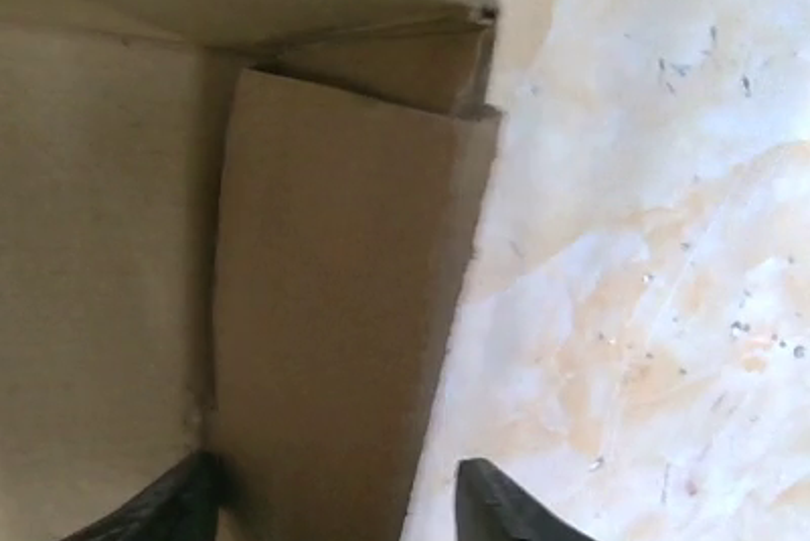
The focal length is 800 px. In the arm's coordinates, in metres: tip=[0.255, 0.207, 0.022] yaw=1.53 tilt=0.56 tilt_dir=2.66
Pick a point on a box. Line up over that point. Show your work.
Box: pixel (94, 179)
Spot straight below the gripper: (328, 486)
Offset right in the picture ≈ -0.037 m
Offset up in the picture ≈ 0.057 m
Picture right, in the arm's axes = (cos(yaw), sin(yaw)) = (cos(1.53), sin(1.53)) = (0.041, 0.999)
Picture up, in the arm's axes = (-sin(yaw), cos(yaw)) = (-0.999, 0.041)
Move = offset right * picture right + offset up * picture up = -0.037 * (0.041, 0.999) + 0.057 * (-0.999, 0.041) = (-0.058, -0.035) m
Target = tip + move = (0.255, 0.207) + (-0.058, -0.035) = (0.197, 0.172) m
Distance to move = sqrt((-0.058)^2 + (-0.035)^2) = 0.068 m
Lined up before the move (within 0.02 m)? 0.068 >= 0.02, so no
